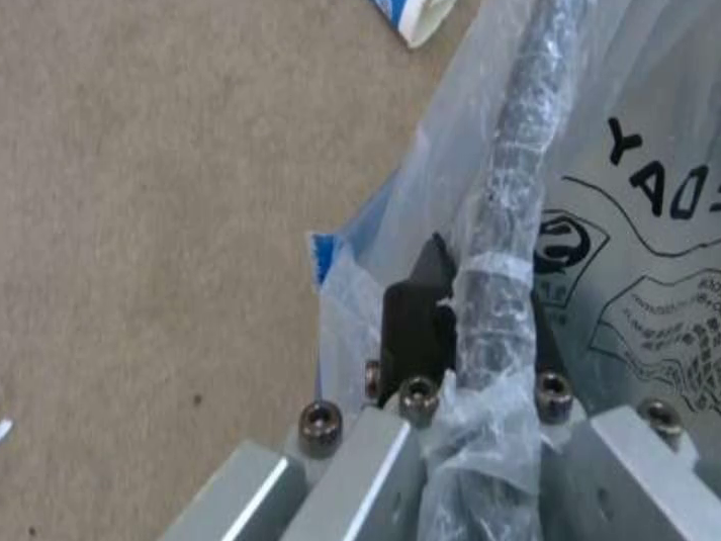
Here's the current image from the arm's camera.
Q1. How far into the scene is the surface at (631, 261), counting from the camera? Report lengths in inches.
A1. 8.4 inches

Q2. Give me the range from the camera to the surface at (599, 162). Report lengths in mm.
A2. 194 millimetres

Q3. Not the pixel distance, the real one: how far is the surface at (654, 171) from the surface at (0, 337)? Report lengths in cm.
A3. 46.9 centimetres

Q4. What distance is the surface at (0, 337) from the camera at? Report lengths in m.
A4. 0.417 metres

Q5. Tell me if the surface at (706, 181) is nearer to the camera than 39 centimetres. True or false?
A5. true

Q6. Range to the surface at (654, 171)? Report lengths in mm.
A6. 187 millimetres

